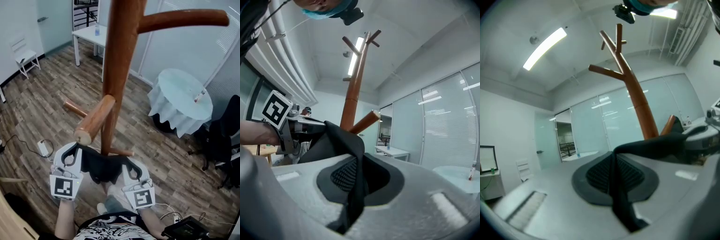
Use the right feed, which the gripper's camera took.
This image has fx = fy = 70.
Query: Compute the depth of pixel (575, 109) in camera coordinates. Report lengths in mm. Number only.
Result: 2389
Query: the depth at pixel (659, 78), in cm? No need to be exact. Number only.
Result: 153
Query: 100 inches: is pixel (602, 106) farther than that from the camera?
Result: No.
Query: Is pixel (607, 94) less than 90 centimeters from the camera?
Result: No.
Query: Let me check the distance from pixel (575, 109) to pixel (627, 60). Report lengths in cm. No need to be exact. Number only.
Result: 253
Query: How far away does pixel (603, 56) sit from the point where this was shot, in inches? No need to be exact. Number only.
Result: 69
